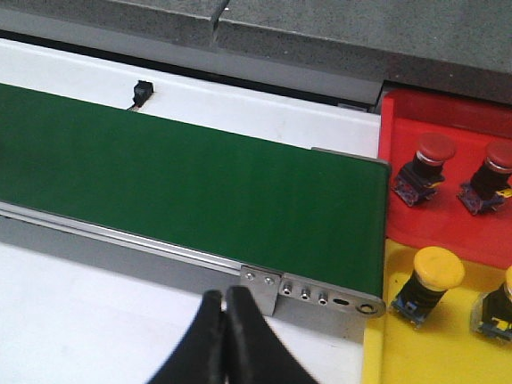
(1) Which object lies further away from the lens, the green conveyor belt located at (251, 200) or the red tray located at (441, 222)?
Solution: the red tray
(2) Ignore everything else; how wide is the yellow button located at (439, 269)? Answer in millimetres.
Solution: about 37 mm
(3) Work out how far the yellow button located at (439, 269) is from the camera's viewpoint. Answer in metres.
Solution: about 0.342 m
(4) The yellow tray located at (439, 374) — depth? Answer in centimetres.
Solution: about 36.3 cm
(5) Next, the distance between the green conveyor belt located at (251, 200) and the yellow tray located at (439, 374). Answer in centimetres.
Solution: about 21.1 cm
